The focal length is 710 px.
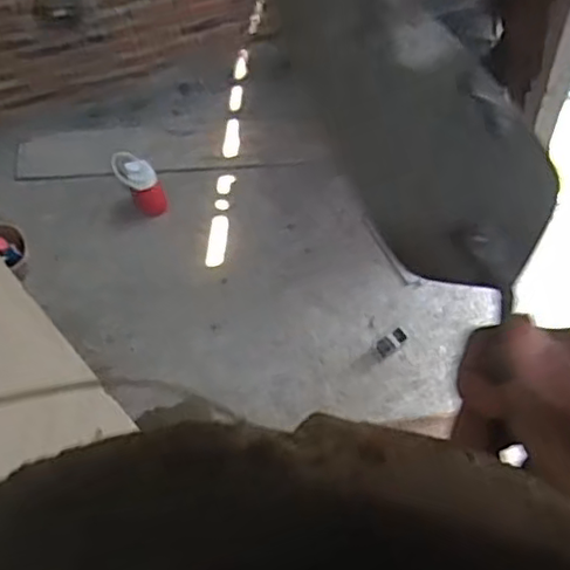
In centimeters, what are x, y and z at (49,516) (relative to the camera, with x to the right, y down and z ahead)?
(-9.0, 9.0, 27.8)

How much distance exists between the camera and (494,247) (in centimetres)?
32.4

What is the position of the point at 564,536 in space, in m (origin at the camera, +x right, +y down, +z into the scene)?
(0.119, 0.105, 0.276)

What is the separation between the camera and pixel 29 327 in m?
0.916

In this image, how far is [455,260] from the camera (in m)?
0.334

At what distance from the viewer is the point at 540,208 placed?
0.316m

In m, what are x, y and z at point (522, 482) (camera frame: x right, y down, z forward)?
(0.100, 0.082, 0.280)

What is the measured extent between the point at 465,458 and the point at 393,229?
120 mm

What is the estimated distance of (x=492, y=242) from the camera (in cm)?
32.4

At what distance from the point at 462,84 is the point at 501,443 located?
0.504ft

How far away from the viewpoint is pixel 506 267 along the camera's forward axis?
324 millimetres

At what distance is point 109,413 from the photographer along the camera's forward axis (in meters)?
1.150

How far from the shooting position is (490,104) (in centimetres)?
29.2

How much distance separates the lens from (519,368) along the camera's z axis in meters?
0.262
